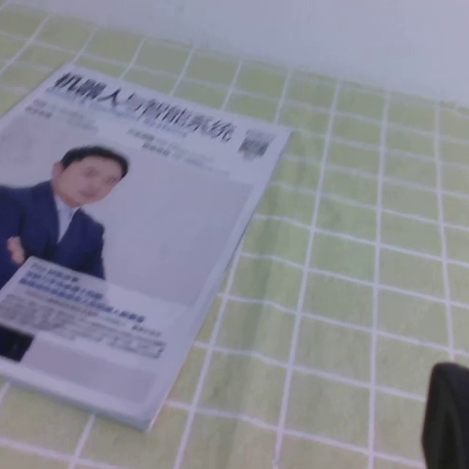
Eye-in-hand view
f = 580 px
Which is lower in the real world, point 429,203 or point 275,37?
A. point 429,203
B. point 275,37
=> A
